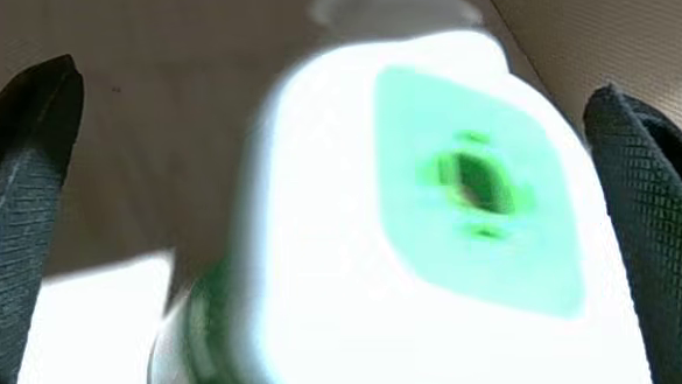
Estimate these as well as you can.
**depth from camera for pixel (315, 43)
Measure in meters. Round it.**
0.22 meters.

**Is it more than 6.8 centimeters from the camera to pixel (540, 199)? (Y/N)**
Y

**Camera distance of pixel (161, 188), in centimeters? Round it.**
Maybe 18 centimeters.

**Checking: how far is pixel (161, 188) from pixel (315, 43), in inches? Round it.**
Straight line: 3 inches.

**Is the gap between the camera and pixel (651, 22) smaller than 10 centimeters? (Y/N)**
N

